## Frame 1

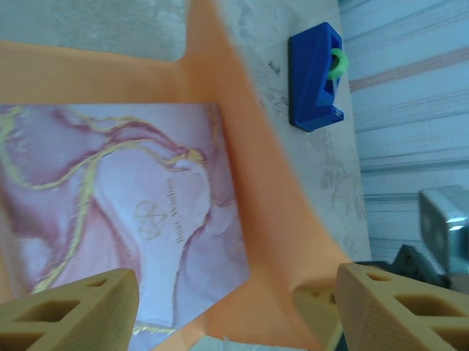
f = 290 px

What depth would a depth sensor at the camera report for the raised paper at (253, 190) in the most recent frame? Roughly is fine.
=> 9 inches.
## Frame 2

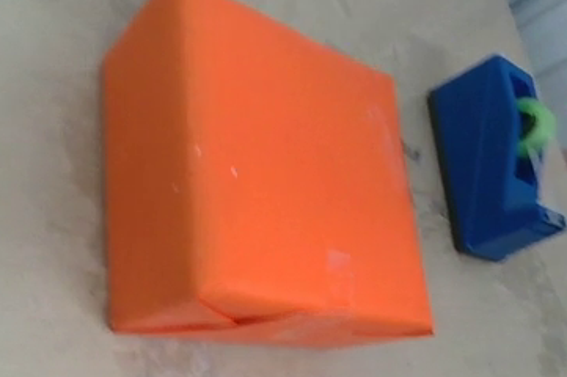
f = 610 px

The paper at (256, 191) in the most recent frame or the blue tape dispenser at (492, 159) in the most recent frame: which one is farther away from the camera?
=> The blue tape dispenser.
